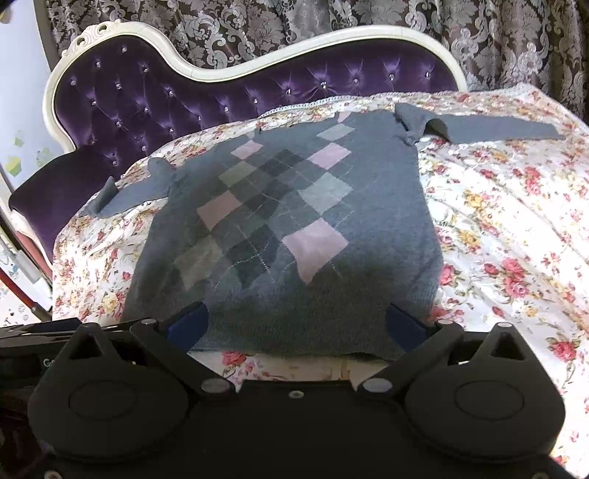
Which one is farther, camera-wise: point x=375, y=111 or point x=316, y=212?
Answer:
point x=375, y=111
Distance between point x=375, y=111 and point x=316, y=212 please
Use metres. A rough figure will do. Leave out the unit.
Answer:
0.32
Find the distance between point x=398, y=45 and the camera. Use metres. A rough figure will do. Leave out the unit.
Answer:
0.53
